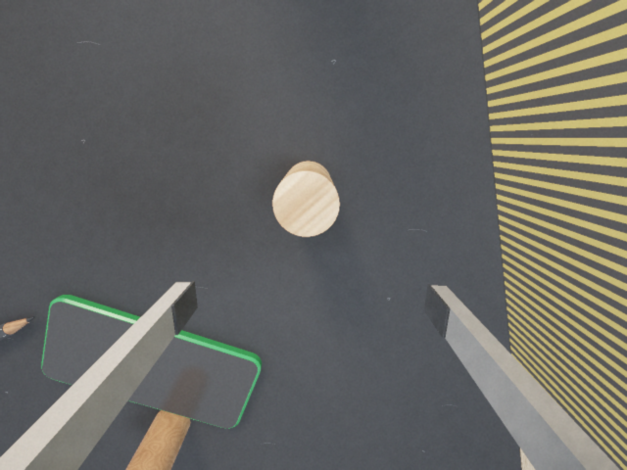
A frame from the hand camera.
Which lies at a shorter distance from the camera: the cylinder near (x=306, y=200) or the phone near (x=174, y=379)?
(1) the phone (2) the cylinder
2
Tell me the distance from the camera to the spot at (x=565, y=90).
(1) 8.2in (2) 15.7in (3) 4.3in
2
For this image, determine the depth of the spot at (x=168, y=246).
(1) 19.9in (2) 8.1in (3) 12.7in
2
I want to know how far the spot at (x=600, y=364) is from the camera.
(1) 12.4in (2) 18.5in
2
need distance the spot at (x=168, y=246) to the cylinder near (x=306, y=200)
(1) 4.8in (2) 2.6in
1
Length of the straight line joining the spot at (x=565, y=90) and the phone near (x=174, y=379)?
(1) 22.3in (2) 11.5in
1
